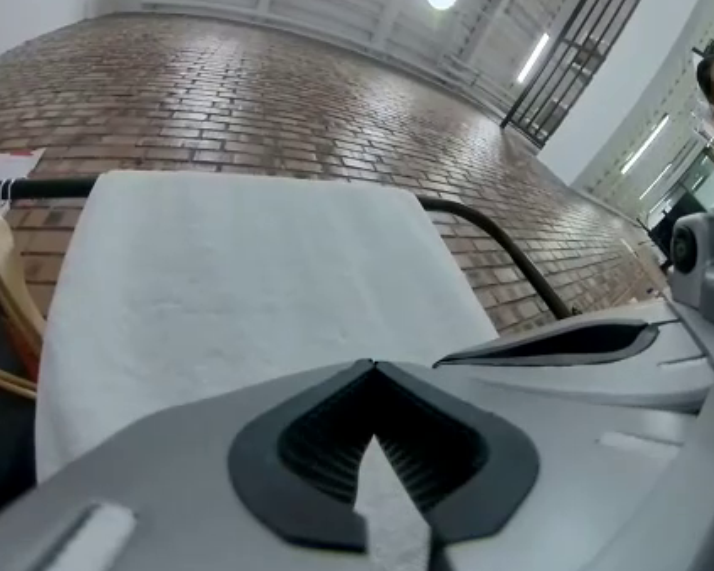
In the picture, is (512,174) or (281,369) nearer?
(281,369)

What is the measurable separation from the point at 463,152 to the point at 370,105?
64.5 cm

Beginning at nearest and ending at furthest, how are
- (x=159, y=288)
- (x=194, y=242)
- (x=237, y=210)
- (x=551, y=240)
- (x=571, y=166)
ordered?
1. (x=159, y=288)
2. (x=194, y=242)
3. (x=237, y=210)
4. (x=551, y=240)
5. (x=571, y=166)

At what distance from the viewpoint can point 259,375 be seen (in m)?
0.17

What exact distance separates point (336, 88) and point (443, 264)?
60.70 inches

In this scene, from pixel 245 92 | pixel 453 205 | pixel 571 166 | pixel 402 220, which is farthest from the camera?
pixel 571 166

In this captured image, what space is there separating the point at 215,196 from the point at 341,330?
0.18 metres

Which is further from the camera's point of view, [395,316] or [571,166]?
[571,166]

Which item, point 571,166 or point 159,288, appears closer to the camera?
point 159,288

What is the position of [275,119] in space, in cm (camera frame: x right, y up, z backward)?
(-31.0, 60.0, -79.4)

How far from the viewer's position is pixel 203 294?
18.3cm

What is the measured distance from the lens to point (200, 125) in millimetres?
621

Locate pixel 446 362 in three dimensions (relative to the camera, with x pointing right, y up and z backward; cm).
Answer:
(4.0, -3.6, -11.2)

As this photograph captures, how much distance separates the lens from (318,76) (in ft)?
4.29

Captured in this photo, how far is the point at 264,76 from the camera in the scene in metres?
1.03

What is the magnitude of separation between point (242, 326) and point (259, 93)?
3.766 ft

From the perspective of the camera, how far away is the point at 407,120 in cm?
133.5

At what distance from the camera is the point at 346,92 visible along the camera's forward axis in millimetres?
1282

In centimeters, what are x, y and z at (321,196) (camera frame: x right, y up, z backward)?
(-4.3, 10.3, -28.4)

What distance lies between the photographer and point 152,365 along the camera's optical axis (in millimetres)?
144

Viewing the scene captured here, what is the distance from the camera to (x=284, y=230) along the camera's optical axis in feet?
0.79

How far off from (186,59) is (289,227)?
1511 mm

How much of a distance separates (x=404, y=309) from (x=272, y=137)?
0.75m
